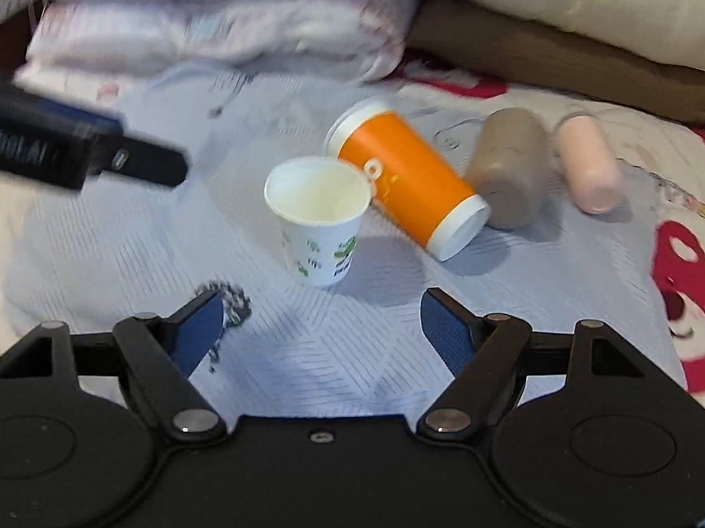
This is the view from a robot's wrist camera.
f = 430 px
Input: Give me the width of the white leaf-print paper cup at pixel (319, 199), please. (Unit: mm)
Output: Close to 63 millimetres.
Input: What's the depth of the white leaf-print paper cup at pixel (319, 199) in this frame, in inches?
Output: It's about 11.4 inches away.
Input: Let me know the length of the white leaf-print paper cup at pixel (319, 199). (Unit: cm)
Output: Estimated 9.1 centimetres.
